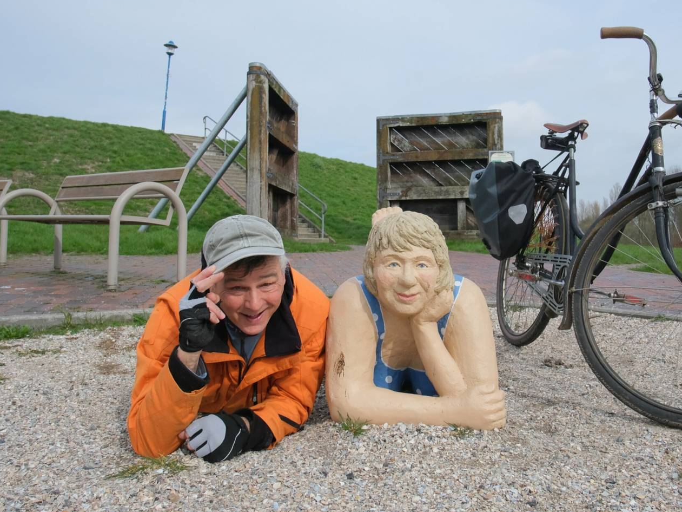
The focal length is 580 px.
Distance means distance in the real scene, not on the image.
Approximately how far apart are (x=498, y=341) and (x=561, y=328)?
1.24 m

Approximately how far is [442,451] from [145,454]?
0.98 m

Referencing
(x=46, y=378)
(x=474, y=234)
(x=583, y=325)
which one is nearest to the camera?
(x=583, y=325)

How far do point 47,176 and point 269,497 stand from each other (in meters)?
15.8

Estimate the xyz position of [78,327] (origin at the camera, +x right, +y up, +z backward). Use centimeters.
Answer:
(-171, -46, -407)

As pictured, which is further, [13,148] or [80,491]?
[13,148]

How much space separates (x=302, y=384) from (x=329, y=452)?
1.06 ft

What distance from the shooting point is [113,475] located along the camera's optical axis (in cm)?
191

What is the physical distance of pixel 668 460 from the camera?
180cm

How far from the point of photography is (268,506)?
165cm

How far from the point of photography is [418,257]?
2.01 meters

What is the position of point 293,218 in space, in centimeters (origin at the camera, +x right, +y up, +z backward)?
(-74, 62, -956)

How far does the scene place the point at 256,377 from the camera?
2.15 meters

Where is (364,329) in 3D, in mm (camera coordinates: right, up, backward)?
(94, -265, -2133)

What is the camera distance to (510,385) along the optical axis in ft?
9.05

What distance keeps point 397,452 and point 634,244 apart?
1.50 meters

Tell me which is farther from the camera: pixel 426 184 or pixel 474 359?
pixel 426 184

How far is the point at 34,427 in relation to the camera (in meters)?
2.40

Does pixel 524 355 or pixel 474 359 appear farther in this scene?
pixel 524 355

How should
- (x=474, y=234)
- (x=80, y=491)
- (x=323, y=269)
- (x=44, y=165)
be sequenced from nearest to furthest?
(x=80, y=491)
(x=323, y=269)
(x=474, y=234)
(x=44, y=165)

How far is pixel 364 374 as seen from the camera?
7.09 feet

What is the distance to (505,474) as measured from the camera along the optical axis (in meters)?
1.72

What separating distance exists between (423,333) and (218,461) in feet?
2.61
